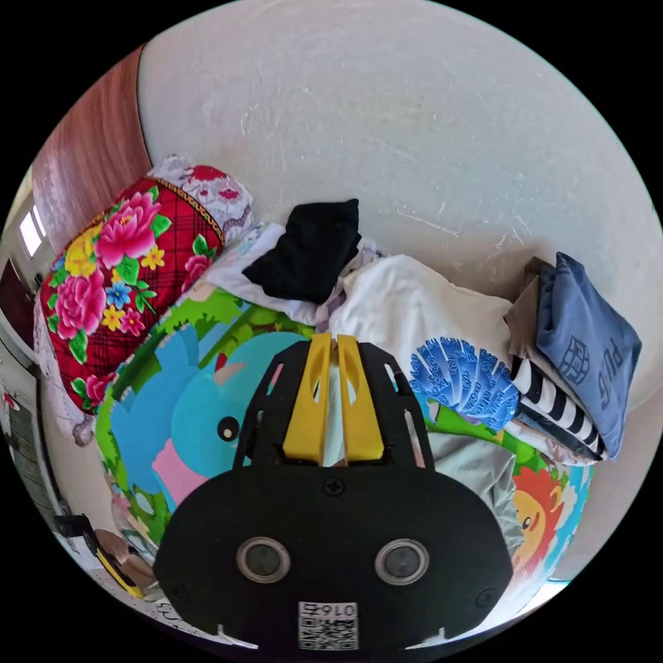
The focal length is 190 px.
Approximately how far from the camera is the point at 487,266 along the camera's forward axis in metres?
0.42

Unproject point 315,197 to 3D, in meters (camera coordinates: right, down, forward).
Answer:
(-0.058, -0.430, 0.512)

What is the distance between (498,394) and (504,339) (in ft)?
0.40

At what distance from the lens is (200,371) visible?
0.38 meters

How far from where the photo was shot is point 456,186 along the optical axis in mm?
314

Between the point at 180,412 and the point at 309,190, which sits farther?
the point at 309,190

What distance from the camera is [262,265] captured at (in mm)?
478

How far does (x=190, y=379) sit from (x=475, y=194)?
779mm

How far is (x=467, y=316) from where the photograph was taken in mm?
364

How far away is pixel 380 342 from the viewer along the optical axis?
32.0 centimetres

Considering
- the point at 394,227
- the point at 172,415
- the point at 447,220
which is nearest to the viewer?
the point at 172,415

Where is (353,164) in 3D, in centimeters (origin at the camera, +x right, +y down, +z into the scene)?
(4.8, -44.6, 38.6)

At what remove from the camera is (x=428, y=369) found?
0.29 meters

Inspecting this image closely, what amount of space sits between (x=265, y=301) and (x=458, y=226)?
0.53 metres

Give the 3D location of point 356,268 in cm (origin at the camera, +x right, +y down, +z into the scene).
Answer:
(5.8, -18.6, 50.6)

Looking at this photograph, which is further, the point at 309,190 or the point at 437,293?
the point at 309,190

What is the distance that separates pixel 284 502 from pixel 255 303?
489 millimetres

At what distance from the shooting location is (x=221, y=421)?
0.32 meters

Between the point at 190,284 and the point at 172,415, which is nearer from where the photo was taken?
the point at 172,415

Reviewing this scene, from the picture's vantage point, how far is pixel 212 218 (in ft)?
1.57

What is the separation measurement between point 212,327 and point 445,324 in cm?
53.4

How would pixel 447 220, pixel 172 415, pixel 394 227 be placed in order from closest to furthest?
pixel 172 415 < pixel 447 220 < pixel 394 227

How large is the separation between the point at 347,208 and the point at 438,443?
23.16 inches
